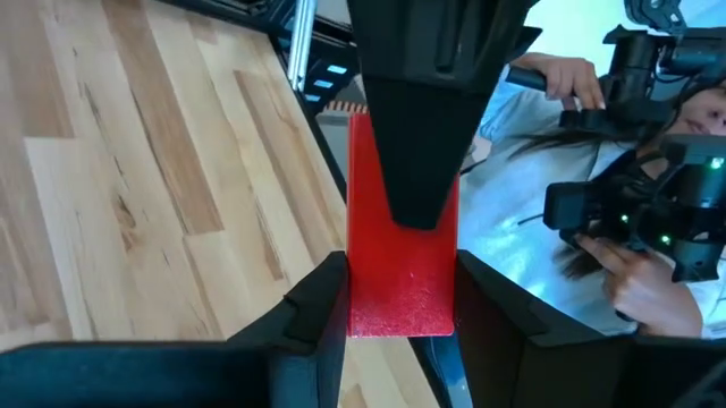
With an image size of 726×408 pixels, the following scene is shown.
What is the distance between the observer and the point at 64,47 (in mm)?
334

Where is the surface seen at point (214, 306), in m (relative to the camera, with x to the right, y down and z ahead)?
(-0.131, 0.086, 0.318)

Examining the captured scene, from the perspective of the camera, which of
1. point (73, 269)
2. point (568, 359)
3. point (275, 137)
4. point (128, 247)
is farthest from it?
point (275, 137)

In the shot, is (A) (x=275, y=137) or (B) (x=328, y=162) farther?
(B) (x=328, y=162)

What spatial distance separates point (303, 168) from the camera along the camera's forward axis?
481 millimetres

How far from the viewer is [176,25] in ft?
1.461

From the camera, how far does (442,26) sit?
0.251ft

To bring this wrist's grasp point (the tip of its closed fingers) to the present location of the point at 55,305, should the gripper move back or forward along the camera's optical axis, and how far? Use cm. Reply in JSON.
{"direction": "forward", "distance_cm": 13.5}

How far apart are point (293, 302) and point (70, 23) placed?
17.08 inches

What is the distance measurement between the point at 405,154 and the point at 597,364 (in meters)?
0.057

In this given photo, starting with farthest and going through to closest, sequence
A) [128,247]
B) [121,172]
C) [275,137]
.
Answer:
1. [275,137]
2. [121,172]
3. [128,247]

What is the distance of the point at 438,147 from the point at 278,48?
1.840ft

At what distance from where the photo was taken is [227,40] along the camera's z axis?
49.7 centimetres

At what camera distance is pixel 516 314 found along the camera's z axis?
69mm

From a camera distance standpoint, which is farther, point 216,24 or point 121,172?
point 216,24

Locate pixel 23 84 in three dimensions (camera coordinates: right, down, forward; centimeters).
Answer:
(-27.9, -10.0, 29.6)

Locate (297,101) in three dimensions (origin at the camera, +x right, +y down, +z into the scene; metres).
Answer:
(-0.100, -0.156, 0.542)

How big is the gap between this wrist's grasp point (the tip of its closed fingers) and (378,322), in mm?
18

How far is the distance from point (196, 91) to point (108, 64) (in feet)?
0.281

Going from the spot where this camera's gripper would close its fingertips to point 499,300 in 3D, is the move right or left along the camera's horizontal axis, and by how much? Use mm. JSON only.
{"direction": "right", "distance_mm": 17}

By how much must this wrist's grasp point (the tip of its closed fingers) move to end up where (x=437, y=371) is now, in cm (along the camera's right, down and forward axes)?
(8.2, 19.2, 36.1)

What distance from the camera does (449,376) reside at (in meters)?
0.481

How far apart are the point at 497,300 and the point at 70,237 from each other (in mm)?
313

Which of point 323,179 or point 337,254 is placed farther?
point 323,179

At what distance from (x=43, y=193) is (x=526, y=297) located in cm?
33.6

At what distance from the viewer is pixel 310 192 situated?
0.469 meters

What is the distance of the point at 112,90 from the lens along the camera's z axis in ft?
1.139
